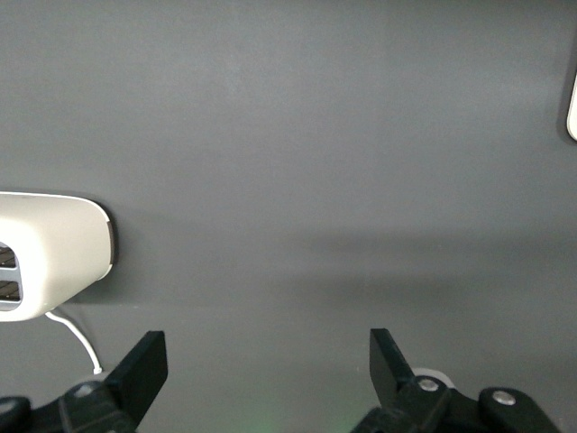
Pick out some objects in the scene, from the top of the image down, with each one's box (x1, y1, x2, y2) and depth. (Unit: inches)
- white object: [0, 192, 114, 321]; 16.5 in
- white object: [45, 311, 103, 375]; 23.8 in

